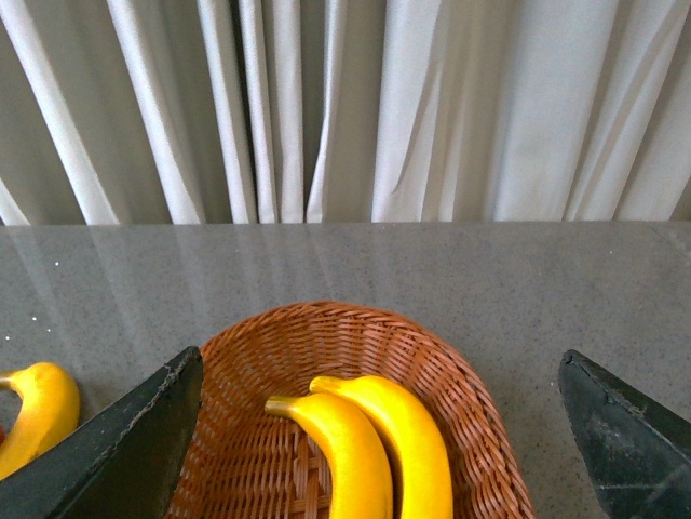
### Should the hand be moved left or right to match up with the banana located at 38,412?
left

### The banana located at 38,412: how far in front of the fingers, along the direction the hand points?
14.6 centimeters

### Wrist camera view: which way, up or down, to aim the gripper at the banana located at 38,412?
down

